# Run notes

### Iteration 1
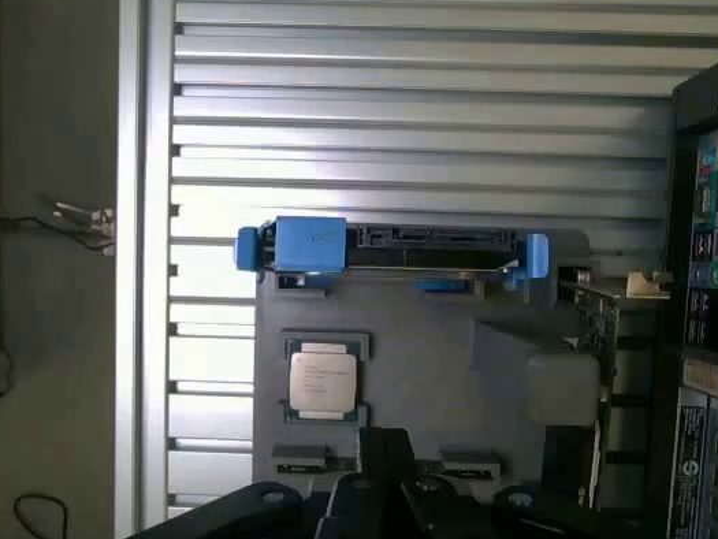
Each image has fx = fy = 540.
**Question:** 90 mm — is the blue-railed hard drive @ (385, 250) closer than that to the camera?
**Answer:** No


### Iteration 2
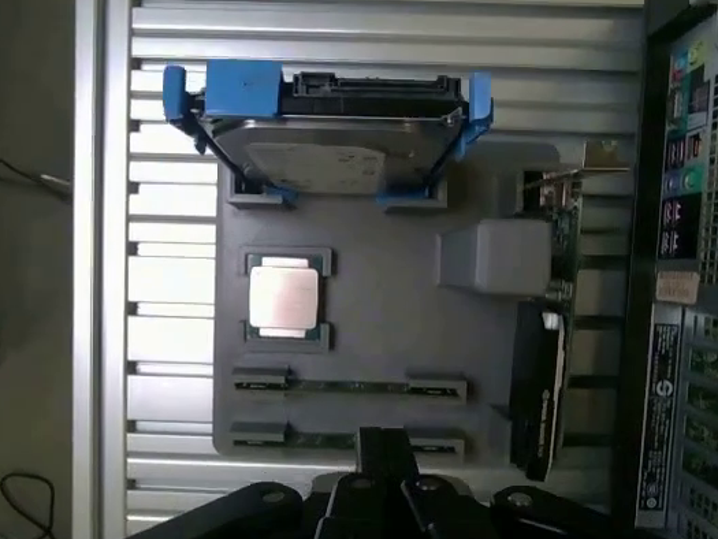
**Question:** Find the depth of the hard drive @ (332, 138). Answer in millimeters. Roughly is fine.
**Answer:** About 213 mm

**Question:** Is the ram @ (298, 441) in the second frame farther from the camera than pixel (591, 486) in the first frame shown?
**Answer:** Yes


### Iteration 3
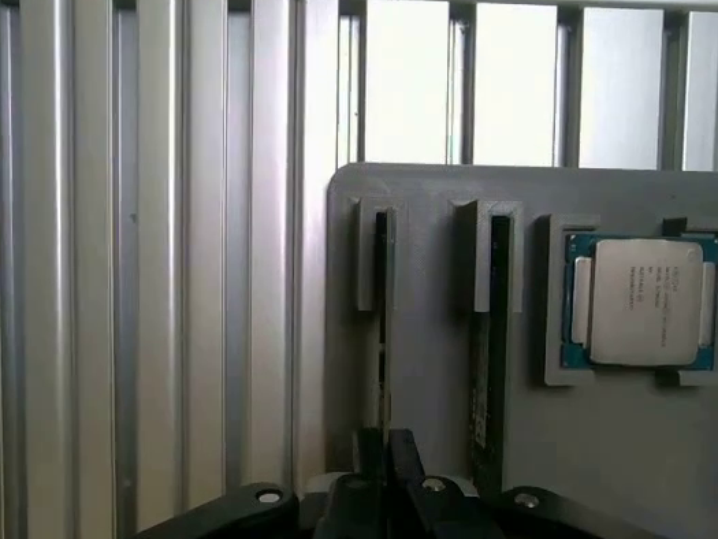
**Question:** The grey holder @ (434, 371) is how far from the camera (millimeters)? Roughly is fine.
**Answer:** About 185 mm


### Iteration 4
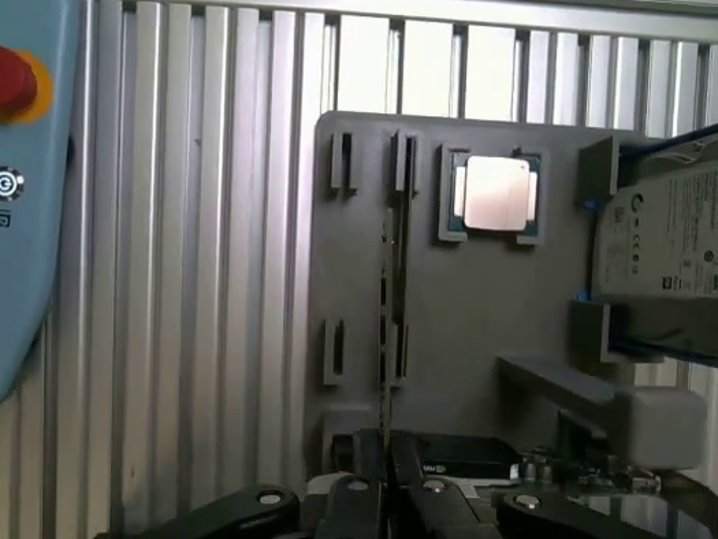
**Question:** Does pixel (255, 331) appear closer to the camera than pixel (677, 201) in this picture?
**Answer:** No

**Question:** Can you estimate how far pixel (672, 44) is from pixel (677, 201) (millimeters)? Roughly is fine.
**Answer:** About 153 mm

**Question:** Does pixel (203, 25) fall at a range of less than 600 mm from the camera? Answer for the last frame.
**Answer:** Yes

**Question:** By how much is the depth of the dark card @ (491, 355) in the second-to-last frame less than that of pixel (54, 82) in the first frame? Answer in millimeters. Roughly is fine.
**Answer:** 972 mm

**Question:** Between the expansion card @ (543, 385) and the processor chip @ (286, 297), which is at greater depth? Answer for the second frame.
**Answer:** The processor chip

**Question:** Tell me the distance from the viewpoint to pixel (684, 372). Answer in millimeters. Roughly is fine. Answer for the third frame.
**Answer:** About 182 mm

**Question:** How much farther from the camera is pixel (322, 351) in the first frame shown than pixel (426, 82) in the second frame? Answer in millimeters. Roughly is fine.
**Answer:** 143 mm

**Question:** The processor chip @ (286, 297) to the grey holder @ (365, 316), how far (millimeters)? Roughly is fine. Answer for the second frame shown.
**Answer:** About 52 mm

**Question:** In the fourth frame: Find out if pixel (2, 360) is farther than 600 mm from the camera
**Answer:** No

